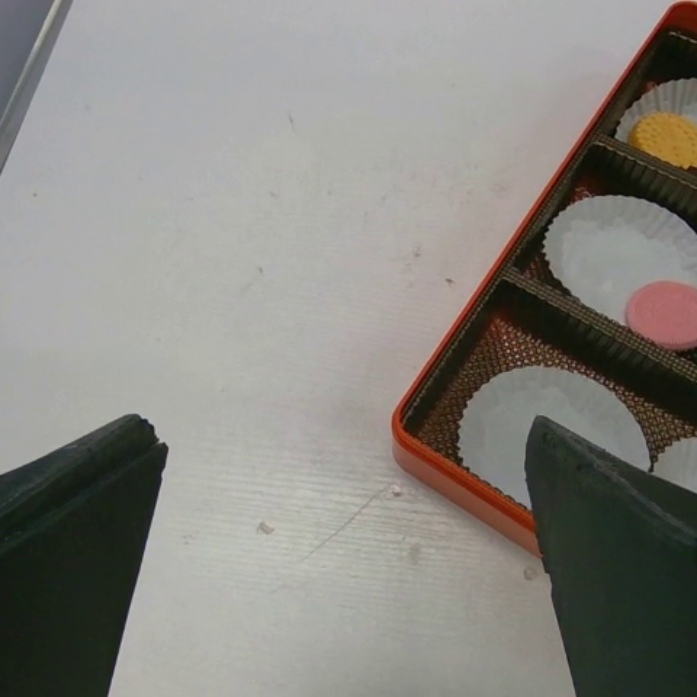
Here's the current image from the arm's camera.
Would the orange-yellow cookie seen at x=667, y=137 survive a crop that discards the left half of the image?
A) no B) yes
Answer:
B
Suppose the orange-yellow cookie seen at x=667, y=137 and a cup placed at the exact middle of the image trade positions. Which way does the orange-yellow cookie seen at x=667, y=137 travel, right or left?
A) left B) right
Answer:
A
